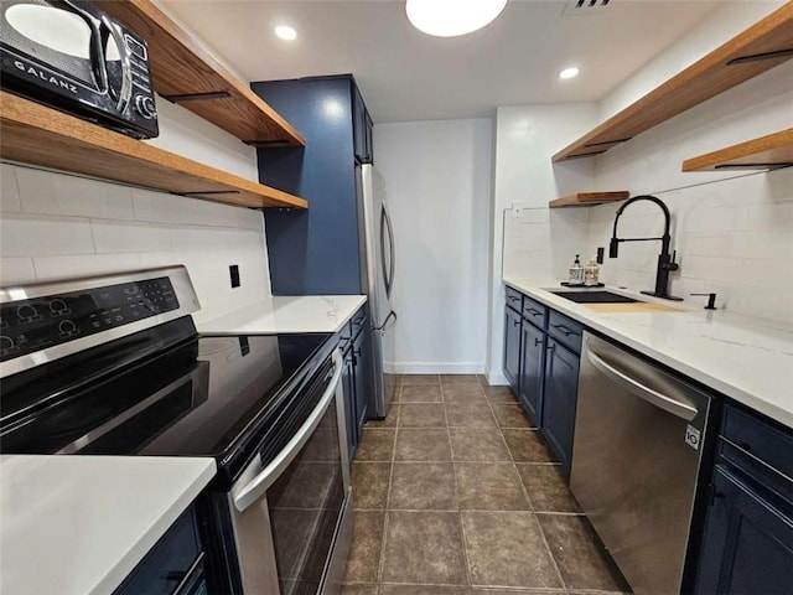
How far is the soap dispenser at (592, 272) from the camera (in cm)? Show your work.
Edges: (593, 258), (591, 286)
Real size ≈ 20.4 cm
Size in the image = √((593 − 591)² + (286 − 258)²) = 28 px
Focal length ≈ 340 px
Distance = focal length × real size / size in the image = 340 × 20.4 / 28 = 247.7 cm
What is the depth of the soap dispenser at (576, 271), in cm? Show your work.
Edges: (577, 254), (575, 285)
Real size ≈ 23.2 cm
Size in the image = √((577 − 575)² + (285 − 254)²) = 31 px
Distance = focal length × real size / size in the image = 340 × 23.2 / 31 = 254.5 cm
